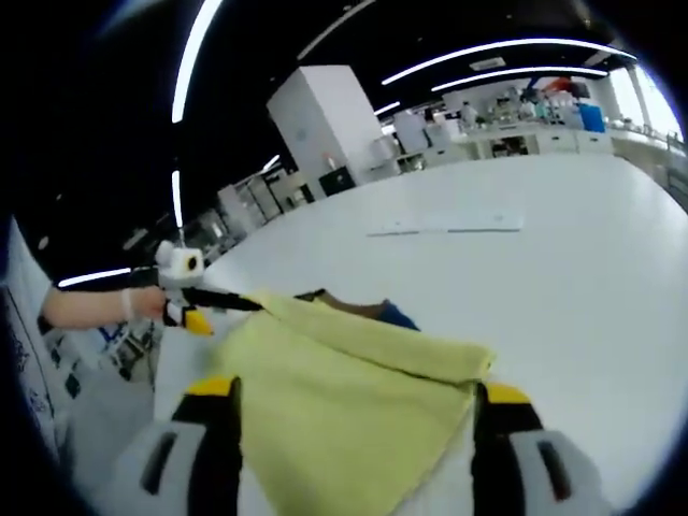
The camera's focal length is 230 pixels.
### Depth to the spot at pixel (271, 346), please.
254 millimetres.

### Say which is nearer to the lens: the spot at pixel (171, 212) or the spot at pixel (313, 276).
The spot at pixel (313, 276).

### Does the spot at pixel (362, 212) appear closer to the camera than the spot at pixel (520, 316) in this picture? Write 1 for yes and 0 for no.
0

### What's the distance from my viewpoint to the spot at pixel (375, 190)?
852 millimetres.

